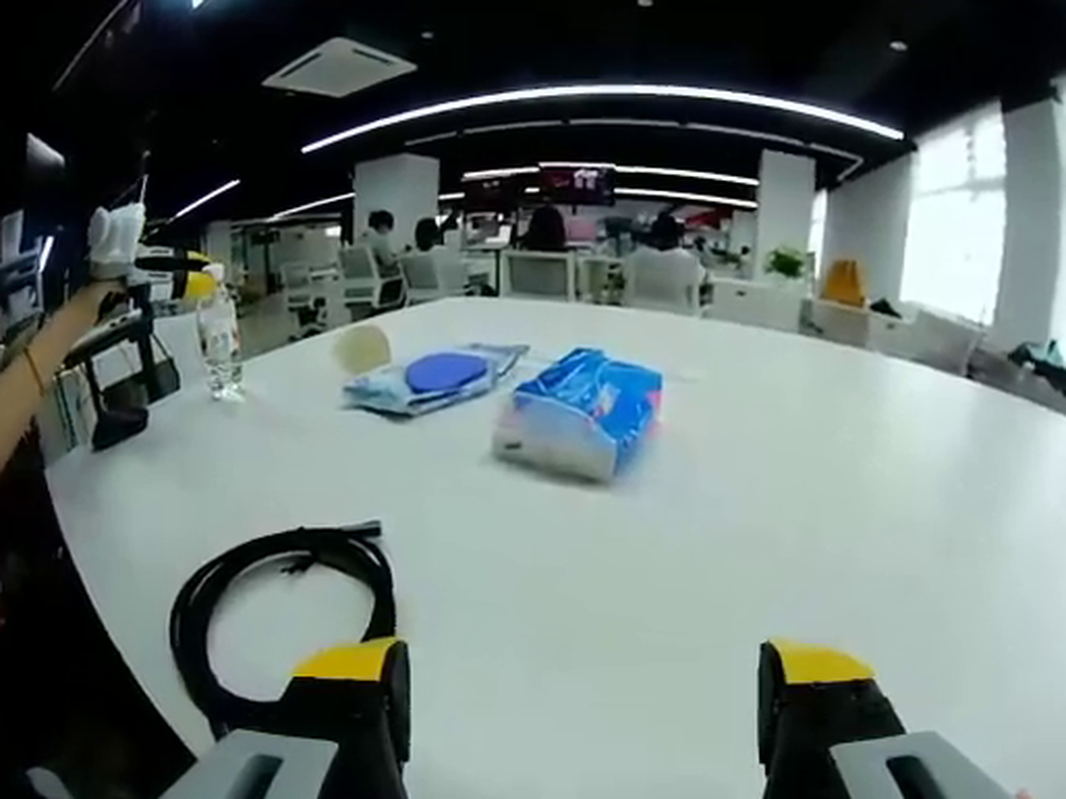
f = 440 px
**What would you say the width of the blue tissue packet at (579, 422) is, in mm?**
~110 millimeters.

